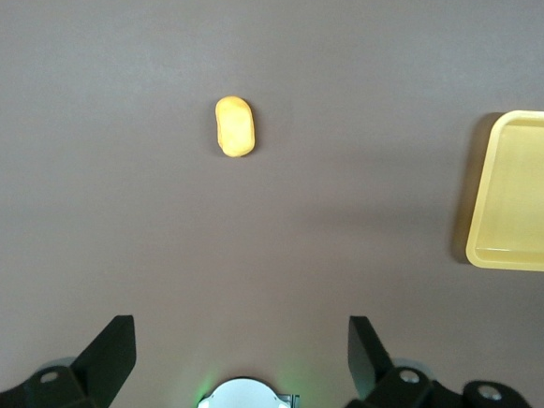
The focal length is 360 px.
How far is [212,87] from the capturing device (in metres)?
0.571

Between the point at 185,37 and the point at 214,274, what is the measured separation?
397 mm

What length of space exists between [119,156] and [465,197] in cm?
58.1

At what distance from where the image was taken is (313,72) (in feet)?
1.841

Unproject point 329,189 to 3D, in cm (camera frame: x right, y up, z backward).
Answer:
(9.5, 2.4, -60.7)

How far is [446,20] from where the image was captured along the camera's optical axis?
21.13 inches

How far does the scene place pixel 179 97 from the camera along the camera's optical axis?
576 mm

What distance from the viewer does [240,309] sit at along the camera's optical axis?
66.8cm

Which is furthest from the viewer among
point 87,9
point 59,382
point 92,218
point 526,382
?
point 526,382

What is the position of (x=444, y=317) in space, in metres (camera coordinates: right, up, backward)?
(0.312, -0.206, -0.660)

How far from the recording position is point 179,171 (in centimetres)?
60.6

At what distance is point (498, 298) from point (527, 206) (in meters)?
0.170

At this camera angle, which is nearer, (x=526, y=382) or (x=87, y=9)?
(x=87, y=9)

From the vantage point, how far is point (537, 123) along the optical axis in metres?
0.560

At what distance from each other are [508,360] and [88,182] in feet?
2.709

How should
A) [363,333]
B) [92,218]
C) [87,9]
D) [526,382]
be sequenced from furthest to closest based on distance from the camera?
[526,382], [92,218], [87,9], [363,333]

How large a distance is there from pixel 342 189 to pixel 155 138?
31.9cm

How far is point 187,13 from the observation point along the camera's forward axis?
0.544 meters

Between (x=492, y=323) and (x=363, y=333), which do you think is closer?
(x=363, y=333)

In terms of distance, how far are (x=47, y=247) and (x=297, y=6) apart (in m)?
0.593

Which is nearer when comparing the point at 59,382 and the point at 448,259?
the point at 59,382

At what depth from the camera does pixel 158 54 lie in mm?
560

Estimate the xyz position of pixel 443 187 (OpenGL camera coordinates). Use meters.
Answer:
(0.282, 0.027, -0.601)
